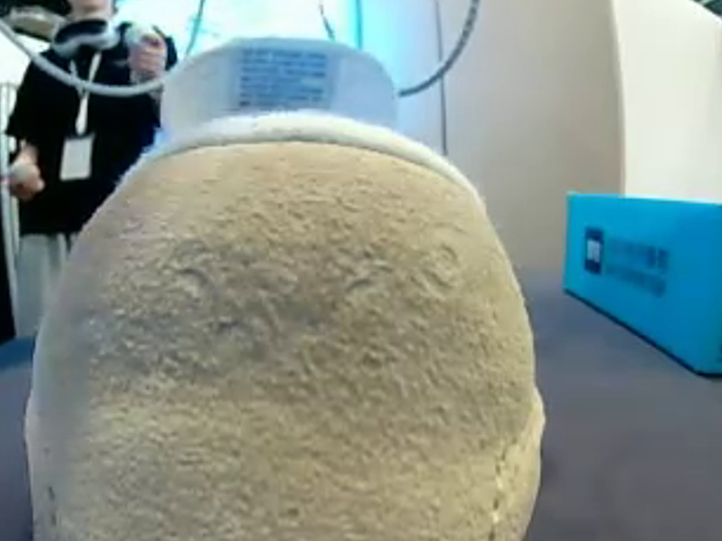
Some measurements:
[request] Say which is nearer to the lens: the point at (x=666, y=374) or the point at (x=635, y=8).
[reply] The point at (x=666, y=374)
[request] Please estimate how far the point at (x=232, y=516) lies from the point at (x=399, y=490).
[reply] 2.0 cm
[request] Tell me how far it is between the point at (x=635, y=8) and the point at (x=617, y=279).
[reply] 156.7 cm
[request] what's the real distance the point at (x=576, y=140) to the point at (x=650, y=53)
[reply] 49.0 cm
